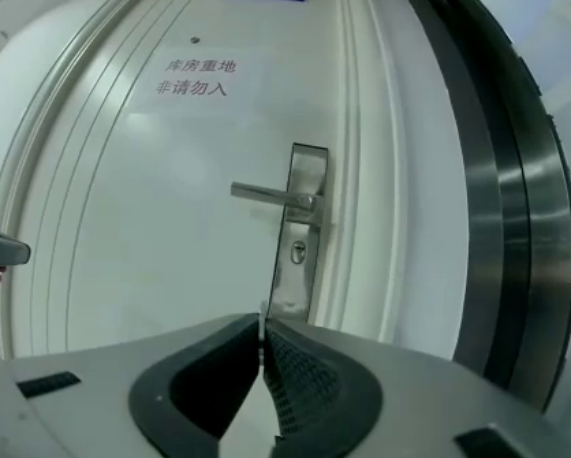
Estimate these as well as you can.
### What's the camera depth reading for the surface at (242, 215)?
Roughly 364 millimeters from the viewpoint.

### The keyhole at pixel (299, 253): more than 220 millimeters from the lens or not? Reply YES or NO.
YES

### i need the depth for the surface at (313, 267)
354 millimeters, roughly.

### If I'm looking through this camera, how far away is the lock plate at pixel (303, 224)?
363 millimeters or so.

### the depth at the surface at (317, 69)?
Estimated at 426 millimeters.

